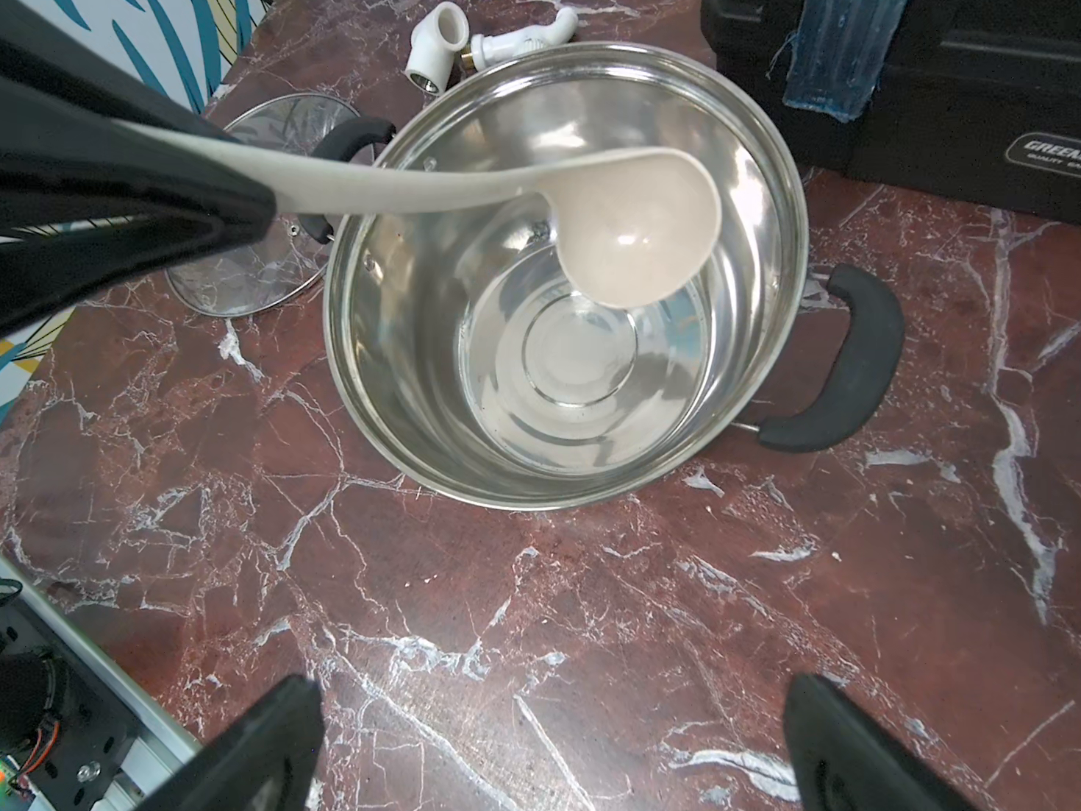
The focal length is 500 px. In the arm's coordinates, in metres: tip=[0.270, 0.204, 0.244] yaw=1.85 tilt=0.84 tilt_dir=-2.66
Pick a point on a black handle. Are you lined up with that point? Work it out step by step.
Black handle: pixel (846, 365)
Going straight down, the gripper lands at: (630, 642)
Error right in the image: about 0.102 m
Error up in the image: about 0.105 m
Image right, in the arm's axes = (cos(yaw), sin(yaw)) = (cos(1.85), sin(1.85)) = (-0.276, 0.961)
Image up, in the arm's axes = (-sin(yaw), cos(yaw)) = (-0.961, -0.276)
Move = error right * image right + error up * image up = 0.102 * (-0.276, 0.961) + 0.105 * (-0.961, -0.276) = (-0.129, 0.069) m
Goal = tip + move = (0.270, 0.204) + (-0.129, 0.069) = (0.141, 0.273) m
Length of the move = sqrt((-0.129)^2 + 0.069^2) = 0.146 m
Lined up (within 0.02 m)? 0.146 >= 0.02, so no
